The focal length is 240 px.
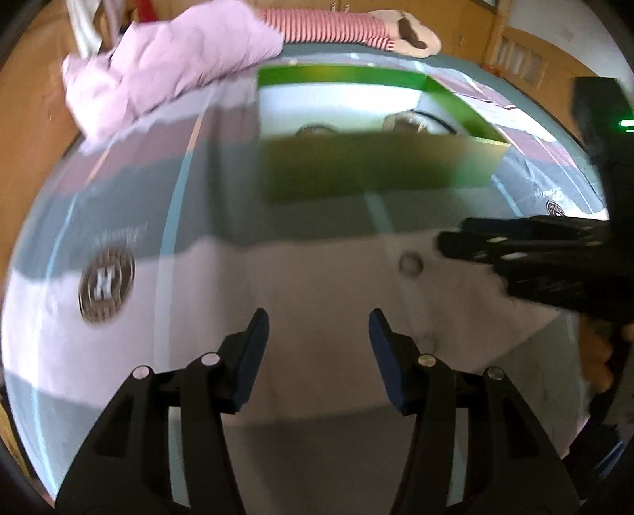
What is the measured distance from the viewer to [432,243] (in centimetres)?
20.4

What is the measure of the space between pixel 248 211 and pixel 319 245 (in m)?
0.072

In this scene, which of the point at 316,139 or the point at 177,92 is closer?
the point at 316,139

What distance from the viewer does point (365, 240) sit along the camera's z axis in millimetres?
202

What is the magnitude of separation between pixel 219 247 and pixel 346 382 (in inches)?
5.42

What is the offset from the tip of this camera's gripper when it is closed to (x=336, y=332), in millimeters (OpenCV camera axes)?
(14, 21, 30)

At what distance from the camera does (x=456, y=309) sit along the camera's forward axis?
171mm

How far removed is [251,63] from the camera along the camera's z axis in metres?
0.444

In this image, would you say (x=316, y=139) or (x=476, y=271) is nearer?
(x=316, y=139)

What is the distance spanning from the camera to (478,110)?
41.7cm

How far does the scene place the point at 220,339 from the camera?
0.148 m

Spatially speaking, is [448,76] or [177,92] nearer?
[177,92]

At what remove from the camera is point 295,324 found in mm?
162

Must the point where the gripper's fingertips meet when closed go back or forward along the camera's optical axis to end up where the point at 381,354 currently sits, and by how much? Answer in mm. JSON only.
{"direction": "back", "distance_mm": 41}

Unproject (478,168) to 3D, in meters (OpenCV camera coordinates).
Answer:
(0.187, -0.096, 0.224)

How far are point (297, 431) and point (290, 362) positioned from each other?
4.8 centimetres

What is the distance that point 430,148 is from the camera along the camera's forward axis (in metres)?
0.191

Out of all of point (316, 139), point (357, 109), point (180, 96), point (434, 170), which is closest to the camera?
point (316, 139)

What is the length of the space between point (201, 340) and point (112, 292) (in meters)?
0.107

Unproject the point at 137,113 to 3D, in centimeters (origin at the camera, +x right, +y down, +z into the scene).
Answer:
(-34.1, -26.2, 31.2)

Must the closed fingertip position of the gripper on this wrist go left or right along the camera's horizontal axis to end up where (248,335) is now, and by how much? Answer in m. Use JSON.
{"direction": "left", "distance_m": 0.027}

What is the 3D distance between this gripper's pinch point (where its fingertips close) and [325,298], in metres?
0.044

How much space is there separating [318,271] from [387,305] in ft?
0.191

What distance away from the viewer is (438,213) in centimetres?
22.4

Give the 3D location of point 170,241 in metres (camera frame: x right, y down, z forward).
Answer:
(-0.132, -0.009, 0.192)

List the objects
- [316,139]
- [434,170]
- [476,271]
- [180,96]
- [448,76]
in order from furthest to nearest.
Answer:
[448,76] > [180,96] > [434,170] > [476,271] > [316,139]

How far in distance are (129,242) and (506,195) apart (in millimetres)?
454
